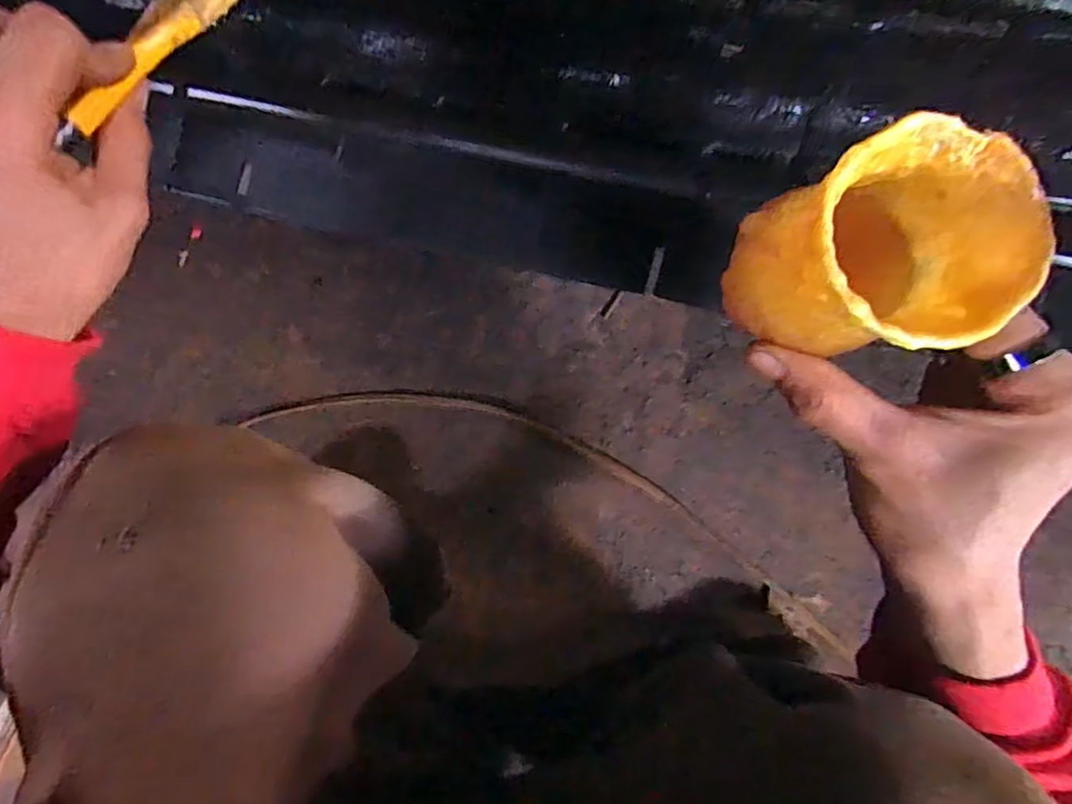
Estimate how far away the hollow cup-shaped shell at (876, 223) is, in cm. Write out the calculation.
Endpoints: (734, 240), (1055, 238)
Actual size: about 9.6 cm
Apparent size = sqrt((1055 - 734)^2 + (240 - 238)^2) = 321 px
Focal length: about 610 px
Depth = focal length * actual size / apparent size = 610 * 9.6 / 321 = 18.2 cm
